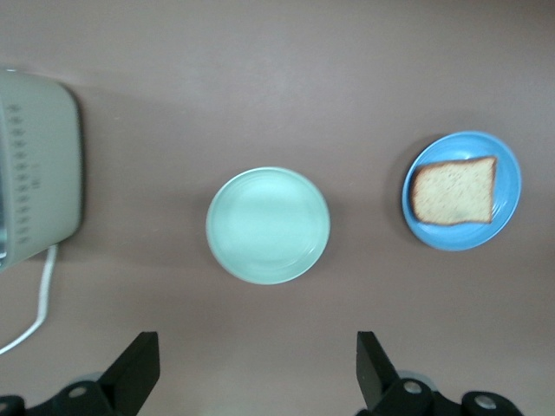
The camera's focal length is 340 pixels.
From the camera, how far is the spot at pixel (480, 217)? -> 56.2cm
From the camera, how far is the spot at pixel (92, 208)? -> 55.6cm
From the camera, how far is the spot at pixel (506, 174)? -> 56.4cm
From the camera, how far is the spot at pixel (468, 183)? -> 55.0cm
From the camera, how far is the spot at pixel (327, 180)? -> 56.3cm
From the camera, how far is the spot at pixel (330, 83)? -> 52.8cm
